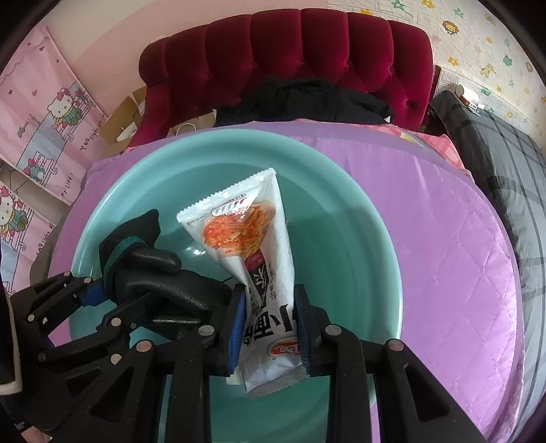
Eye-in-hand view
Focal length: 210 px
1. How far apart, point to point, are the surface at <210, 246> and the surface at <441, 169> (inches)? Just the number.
11.9
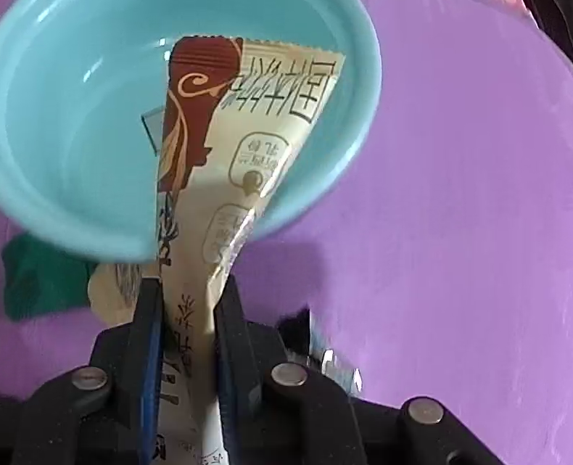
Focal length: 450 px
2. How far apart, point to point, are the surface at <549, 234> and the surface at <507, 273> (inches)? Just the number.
2.1
